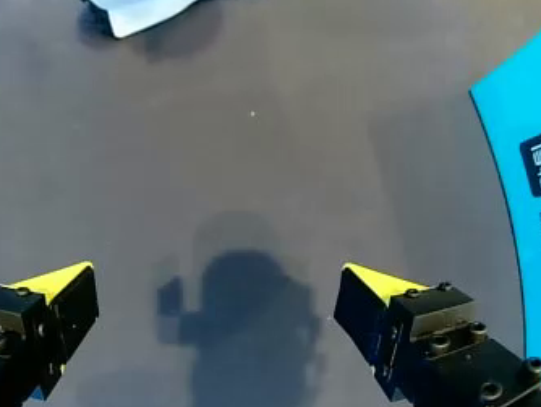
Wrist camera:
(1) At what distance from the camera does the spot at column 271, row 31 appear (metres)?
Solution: 0.304 m
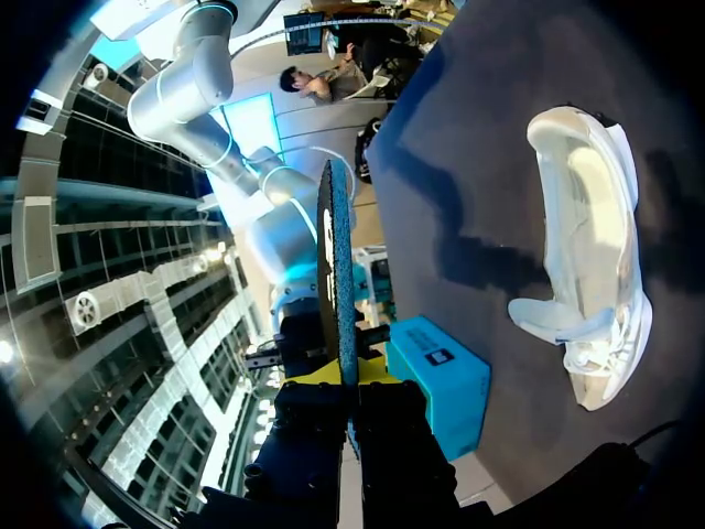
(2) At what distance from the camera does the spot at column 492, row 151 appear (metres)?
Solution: 0.269 m
